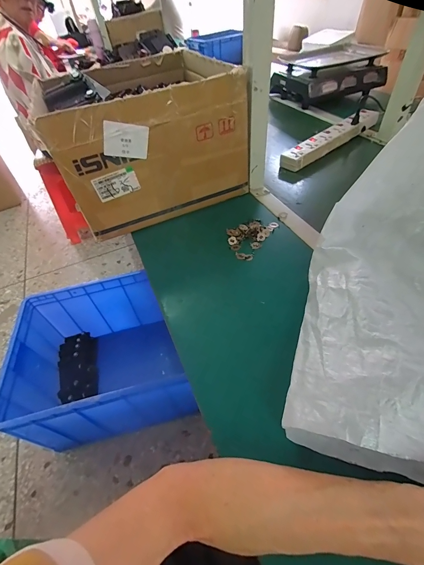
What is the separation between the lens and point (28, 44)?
1254 millimetres

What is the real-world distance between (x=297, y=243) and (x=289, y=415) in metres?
0.33

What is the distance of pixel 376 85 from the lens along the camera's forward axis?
3.380ft

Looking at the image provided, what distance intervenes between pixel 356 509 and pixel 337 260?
0.30 metres

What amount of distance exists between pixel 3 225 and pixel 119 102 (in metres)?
2.46

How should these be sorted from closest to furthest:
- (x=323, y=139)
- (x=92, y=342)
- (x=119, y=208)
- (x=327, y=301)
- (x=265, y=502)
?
1. (x=265, y=502)
2. (x=327, y=301)
3. (x=119, y=208)
4. (x=323, y=139)
5. (x=92, y=342)

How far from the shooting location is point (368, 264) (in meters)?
0.38

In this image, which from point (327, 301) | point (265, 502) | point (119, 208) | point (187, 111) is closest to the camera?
point (265, 502)

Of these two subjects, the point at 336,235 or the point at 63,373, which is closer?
the point at 336,235

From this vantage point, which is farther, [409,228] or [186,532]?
[409,228]

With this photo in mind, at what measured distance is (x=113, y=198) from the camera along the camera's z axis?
0.54 metres

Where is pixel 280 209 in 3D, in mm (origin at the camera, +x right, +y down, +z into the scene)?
(152, -162, 606)

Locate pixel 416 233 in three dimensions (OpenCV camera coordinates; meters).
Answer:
(0.316, -0.076, 0.420)

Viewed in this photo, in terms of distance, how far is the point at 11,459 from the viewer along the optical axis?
102.5cm

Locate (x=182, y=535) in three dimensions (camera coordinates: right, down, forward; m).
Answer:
(-0.026, 0.217, 0.233)

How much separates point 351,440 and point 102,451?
1.07m

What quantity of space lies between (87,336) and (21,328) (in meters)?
0.33

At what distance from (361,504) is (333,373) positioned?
105 millimetres

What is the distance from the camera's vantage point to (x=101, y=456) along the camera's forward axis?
102.0 centimetres

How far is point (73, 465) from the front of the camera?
3.273 ft

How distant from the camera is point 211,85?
1.557 ft

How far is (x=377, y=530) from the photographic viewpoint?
21.1 centimetres

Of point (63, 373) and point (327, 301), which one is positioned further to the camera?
point (63, 373)
